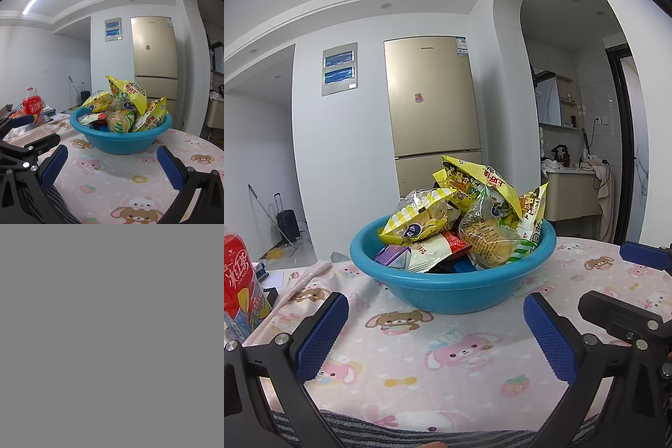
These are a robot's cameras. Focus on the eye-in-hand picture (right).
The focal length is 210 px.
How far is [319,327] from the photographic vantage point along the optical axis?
0.07 meters

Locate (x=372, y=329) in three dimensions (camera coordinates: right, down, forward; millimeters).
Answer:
(-103, 147, 256)

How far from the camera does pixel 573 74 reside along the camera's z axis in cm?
156.8

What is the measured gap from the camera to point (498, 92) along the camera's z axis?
1318 mm

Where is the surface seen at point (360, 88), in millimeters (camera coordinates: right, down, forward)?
(-700, -1120, 1365)

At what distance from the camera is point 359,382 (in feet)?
0.56

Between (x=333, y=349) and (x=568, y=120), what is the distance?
2396 mm

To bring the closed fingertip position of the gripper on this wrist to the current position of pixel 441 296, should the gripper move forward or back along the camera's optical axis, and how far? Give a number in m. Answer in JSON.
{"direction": "forward", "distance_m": 0.110}

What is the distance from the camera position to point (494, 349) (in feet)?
0.71

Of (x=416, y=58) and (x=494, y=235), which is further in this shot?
(x=416, y=58)

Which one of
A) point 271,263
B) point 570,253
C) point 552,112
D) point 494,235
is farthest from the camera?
point 271,263

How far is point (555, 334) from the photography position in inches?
2.88

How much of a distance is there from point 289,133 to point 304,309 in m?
3.91

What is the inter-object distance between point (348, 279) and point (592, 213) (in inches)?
78.28

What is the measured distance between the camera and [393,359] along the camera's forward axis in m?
0.21

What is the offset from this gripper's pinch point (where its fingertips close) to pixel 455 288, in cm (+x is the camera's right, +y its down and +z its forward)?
(1.5, 2.4, 7.4)

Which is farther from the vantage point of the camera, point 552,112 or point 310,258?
point 310,258

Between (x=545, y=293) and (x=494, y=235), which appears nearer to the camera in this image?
(x=494, y=235)

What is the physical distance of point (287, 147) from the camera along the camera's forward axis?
105.12 inches

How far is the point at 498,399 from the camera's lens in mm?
149

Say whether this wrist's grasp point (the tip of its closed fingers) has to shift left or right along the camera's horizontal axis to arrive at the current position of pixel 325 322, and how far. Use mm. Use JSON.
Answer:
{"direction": "left", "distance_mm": 47}

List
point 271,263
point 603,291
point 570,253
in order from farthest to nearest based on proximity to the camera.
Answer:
point 271,263 > point 570,253 > point 603,291

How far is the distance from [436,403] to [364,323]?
162mm

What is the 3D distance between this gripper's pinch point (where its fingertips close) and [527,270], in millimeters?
130

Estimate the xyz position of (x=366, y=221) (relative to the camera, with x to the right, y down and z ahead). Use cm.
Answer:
(-69.7, -2.3, 172.2)

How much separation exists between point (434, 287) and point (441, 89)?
47.75 inches

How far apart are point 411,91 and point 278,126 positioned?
2983 millimetres
